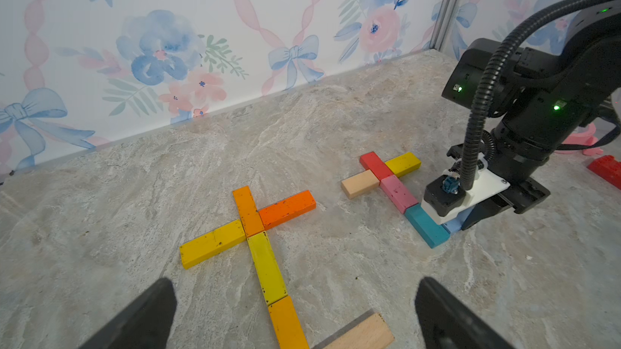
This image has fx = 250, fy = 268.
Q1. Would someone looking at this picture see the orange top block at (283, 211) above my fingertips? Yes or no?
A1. Yes.

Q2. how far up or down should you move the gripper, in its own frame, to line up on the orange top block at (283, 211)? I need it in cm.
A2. down: 18

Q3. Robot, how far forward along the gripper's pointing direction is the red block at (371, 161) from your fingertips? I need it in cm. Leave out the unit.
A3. 34

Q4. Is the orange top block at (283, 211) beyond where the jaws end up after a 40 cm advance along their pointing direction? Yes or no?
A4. No.

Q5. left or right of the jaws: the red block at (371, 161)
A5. right

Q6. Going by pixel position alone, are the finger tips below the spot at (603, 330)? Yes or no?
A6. No.

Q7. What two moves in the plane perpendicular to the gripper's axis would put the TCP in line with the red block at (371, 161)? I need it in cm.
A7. right: 14, down: 15

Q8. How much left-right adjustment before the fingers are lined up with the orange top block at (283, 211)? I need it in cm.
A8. left: 2

